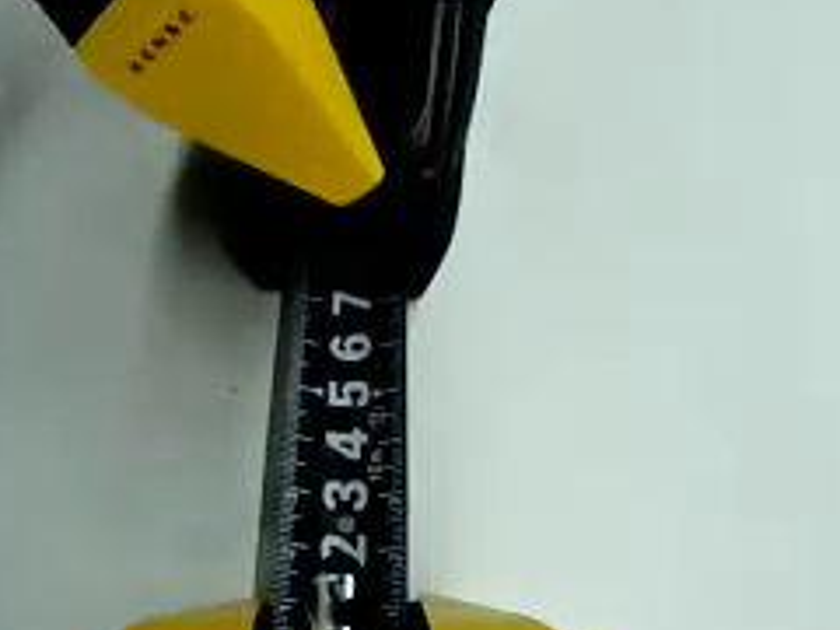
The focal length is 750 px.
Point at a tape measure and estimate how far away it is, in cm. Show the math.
Position in the image: (337, 477)
Edge pixels: (267, 477), (407, 477)
Size in pixels = 407 - 267 = 140 px
Physical size ~ 2.3 cm
Distance = focal length * physical size / size in pixels = 750 * 2.3 / 140 = 12.3 cm
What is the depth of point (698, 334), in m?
0.159
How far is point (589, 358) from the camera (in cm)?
15.6
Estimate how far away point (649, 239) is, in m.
0.174
